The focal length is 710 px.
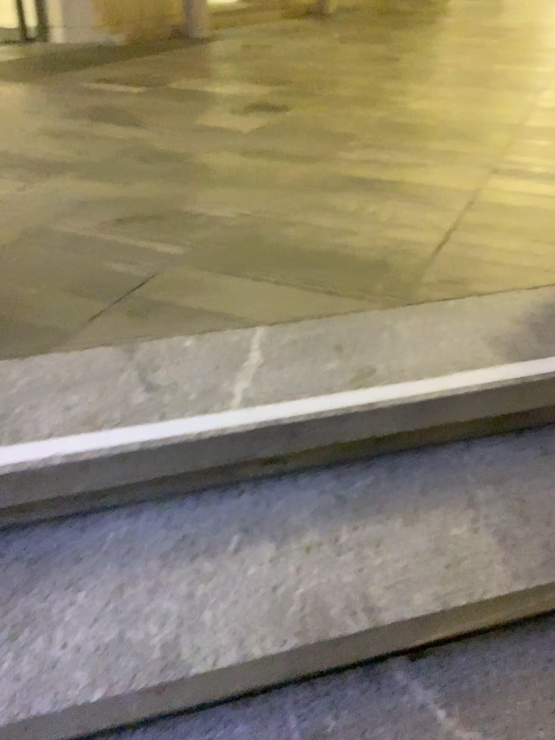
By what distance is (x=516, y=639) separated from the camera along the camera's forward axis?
3.96 ft

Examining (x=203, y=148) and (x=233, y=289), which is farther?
(x=203, y=148)

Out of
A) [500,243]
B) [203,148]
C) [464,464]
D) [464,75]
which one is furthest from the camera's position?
[464,75]

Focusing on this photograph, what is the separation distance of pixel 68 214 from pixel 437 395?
4.37ft

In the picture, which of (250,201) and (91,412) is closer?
(91,412)

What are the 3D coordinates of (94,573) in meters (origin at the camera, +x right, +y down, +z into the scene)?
(-0.29, 0.32, 1.12)

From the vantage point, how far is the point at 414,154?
2.83 m

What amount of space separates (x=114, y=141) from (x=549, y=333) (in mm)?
2069

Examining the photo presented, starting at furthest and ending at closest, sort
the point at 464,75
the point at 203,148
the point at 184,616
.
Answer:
1. the point at 464,75
2. the point at 203,148
3. the point at 184,616

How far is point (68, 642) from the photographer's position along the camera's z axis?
1004 mm

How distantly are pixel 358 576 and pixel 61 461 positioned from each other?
0.51 meters

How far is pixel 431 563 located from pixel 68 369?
2.47 ft

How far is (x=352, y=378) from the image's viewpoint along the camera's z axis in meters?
1.34

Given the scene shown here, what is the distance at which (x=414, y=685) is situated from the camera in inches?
44.4

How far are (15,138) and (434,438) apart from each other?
236 cm

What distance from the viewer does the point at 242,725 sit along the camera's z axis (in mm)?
1065

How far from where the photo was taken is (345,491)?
4.25ft

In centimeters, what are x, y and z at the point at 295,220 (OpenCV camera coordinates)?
(5, -45, 211)

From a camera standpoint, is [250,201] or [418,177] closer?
[250,201]

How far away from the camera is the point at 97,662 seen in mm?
979

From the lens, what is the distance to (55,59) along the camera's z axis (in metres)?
4.93

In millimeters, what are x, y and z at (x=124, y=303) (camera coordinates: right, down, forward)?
(-349, -152, 1608)

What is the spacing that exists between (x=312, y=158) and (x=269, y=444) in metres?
1.80
